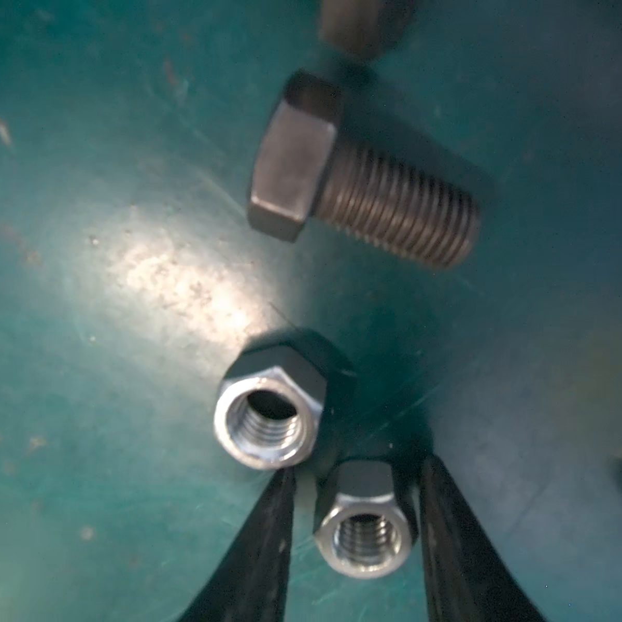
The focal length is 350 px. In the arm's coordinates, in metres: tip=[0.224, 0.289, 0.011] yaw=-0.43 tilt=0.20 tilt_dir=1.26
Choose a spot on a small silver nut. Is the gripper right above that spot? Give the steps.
Small silver nut: at (364, 530)
Spot straight below the gripper: (360, 503)
Gap right in the picture: about 0.002 m
Gap up in the picture: about -0.004 m
Picture right, in the arm's axes = (cos(yaw), sin(yaw)) = (cos(-0.43), sin(-0.43)) = (0.909, -0.417)
Picture up, in the arm's axes = (-sin(yaw), cos(yaw)) = (0.417, 0.909)
Move = gap right * picture right + gap up * picture up = 0.002 * (0.909, -0.417) + (-0.004) * (0.417, 0.909) = (0.000, -0.004) m
Goal = tip + move = (0.224, 0.289) + (0.000, -0.004) = (0.224, 0.285) m
Length of the move = sqrt(0.000^2 + (-0.004)^2) = 0.004 m
Lined up (within 0.02 m)? 0.004 < 0.02, so yes
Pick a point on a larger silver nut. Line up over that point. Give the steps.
Larger silver nut: at (265, 418)
Spot straight below the gripper: (360, 503)
Gap right in the picture: about -0.024 m
Gap up in the picture: about 0.024 m
Picture right, in the arm's axes = (cos(yaw), sin(yaw)) = (cos(-0.43), sin(-0.43)) = (0.909, -0.417)
Picture up, in the arm's axes = (-sin(yaw), cos(yaw)) = (0.417, 0.909)
Move = gap right * picture right + gap up * picture up = -0.024 * (0.909, -0.417) + 0.024 * (0.417, 0.909) = (-0.012, 0.032) m
Goal = tip + move = (0.224, 0.289) + (-0.012, 0.032) = (0.212, 0.321) m
Length of the move = sqrt((-0.012)^2 + 0.032^2) = 0.034 m
Lined up to begin with (within 0.02 m)? 0.034 >= 0.02, so no
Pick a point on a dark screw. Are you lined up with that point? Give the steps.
Dark screw: at (353, 183)
Spot straight below the gripper: (360, 503)
Gap right in the picture: about -0.003 m
Gap up in the picture: about 0.077 m
Picture right, in the arm's axes = (cos(yaw), sin(yaw)) = (cos(-0.43), sin(-0.43)) = (0.909, -0.417)
Picture up, in the arm's axes = (-sin(yaw), cos(yaw)) = (0.417, 0.909)
Move = gap right * picture right + gap up * picture up = -0.003 * (0.909, -0.417) + 0.077 * (0.417, 0.909) = (0.029, 0.071) m
Goal = tip + move = (0.224, 0.289) + (0.029, 0.071) = (0.253, 0.360) m
Length of the move = sqrt(0.029^2 + 0.071^2) = 0.077 m
Lined up (within 0.02 m)? 0.077 >= 0.02, so no
